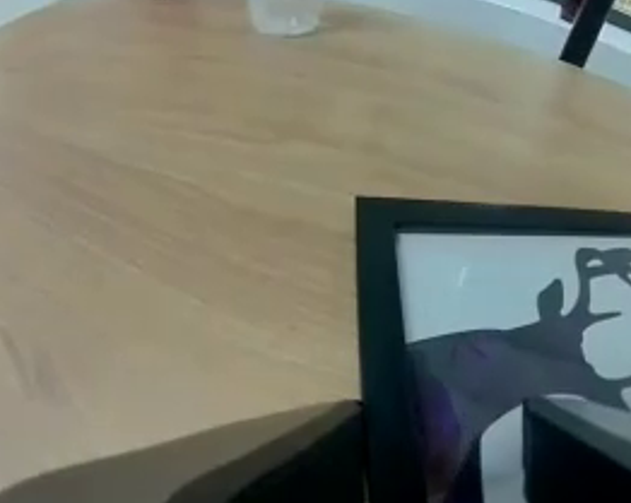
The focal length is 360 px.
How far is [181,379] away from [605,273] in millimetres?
178

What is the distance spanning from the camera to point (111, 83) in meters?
0.253

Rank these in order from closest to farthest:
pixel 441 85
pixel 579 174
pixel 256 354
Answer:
1. pixel 256 354
2. pixel 579 174
3. pixel 441 85

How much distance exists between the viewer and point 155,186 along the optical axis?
0.604ft

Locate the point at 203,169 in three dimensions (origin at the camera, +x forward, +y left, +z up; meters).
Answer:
(0.191, 0.059, 0.041)

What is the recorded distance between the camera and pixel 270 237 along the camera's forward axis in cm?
16.3

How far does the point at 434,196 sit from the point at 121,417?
0.527 feet

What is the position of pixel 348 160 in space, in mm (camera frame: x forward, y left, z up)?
(194, -16, 49)

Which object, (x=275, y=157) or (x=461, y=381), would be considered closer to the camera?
(x=461, y=381)

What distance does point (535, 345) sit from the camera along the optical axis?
10.7cm

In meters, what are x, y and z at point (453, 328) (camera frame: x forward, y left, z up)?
(0.115, -0.045, -0.027)

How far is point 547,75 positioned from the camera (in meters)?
0.282

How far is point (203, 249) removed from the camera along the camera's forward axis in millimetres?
160

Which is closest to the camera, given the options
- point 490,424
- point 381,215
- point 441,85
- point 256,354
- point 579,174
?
point 490,424

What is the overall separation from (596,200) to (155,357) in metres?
0.236

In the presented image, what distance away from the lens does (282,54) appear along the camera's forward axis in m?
0.279

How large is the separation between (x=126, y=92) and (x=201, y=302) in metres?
0.183

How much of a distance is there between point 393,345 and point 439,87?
0.217 metres

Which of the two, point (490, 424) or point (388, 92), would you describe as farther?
point (388, 92)

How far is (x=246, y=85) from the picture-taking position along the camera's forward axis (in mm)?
246

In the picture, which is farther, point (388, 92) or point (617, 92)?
point (617, 92)

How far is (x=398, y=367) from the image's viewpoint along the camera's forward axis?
112mm

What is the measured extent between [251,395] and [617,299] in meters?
0.153
